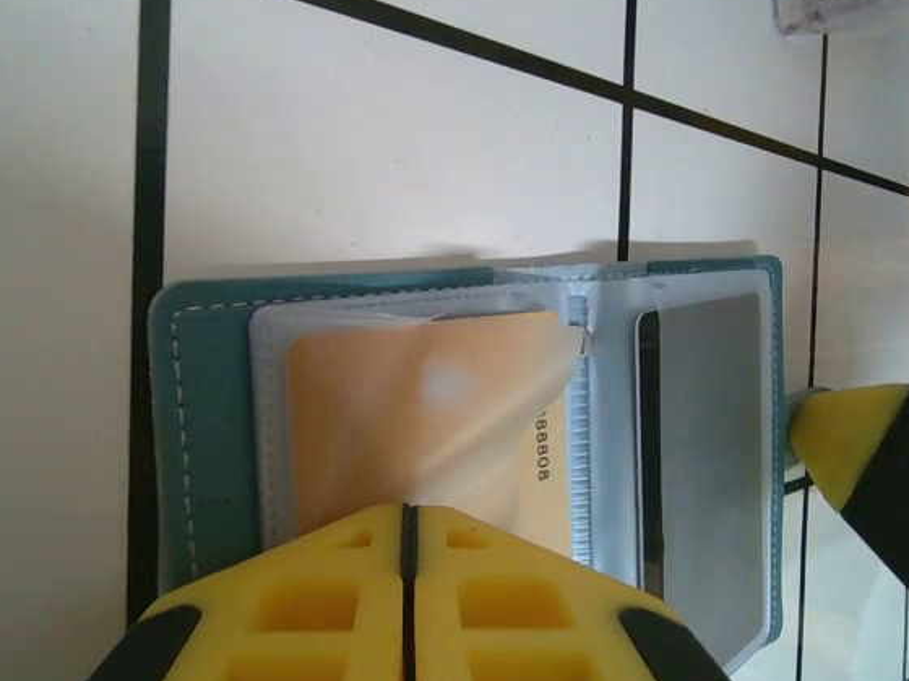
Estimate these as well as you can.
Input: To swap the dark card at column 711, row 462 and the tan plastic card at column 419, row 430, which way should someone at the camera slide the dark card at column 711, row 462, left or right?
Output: left
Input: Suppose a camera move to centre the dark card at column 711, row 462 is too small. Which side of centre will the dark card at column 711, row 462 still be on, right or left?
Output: right
